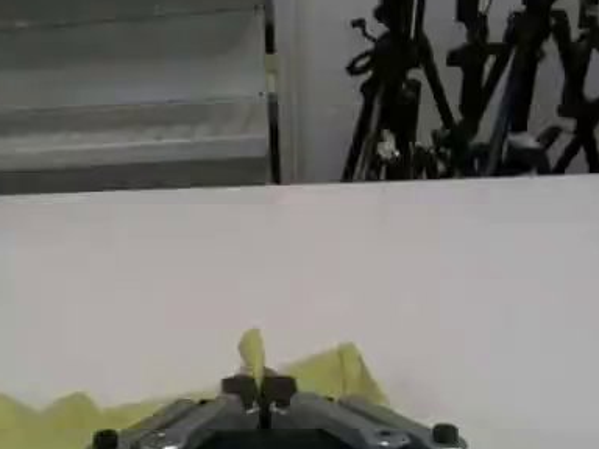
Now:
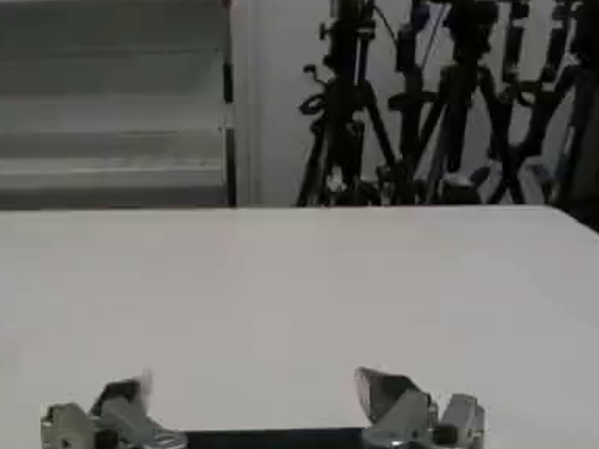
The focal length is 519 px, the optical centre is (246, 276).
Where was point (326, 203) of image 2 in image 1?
[377, 173]
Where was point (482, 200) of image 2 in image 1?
[551, 164]
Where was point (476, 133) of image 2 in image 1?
[547, 87]
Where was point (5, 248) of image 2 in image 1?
[30, 237]
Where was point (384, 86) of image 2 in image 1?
[442, 39]
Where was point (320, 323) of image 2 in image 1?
[389, 328]
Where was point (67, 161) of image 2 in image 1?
[102, 135]
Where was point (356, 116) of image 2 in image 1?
[411, 74]
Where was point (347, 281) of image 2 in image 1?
[416, 272]
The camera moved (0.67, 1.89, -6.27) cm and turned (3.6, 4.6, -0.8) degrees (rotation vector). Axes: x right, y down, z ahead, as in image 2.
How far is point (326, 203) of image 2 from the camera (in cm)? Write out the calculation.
Match in image 1: (377, 173)
Lens distortion: small
Corrected for the turn = (377, 173) rotated by (-3.6, -4.6, 0.8) degrees = (334, 209)
Parallax in x = 334 − 326 = 8 px, too small to triangulate
Estimated depth ≈ 115.2 cm
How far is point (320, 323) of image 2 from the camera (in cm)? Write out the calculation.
Match in image 1: (389, 328)
Lens distortion: small
Corrected for the turn = (389, 328) rotated by (-3.6, -4.6, 0.8) degrees = (345, 362)
Parallax in y = 362 − 323 = 39 px
Pixels from centre = 362 − 276 = 86 px
Depth = (focal length × move down − pixels from centre × move ahead) ÷ parallax = (519 × 1.89 − 86 × (-6.27)) ÷ 39 = (980.91 − (-539.22)) ÷ 39 = 1520.13 ÷ 39 = 39.0 cm
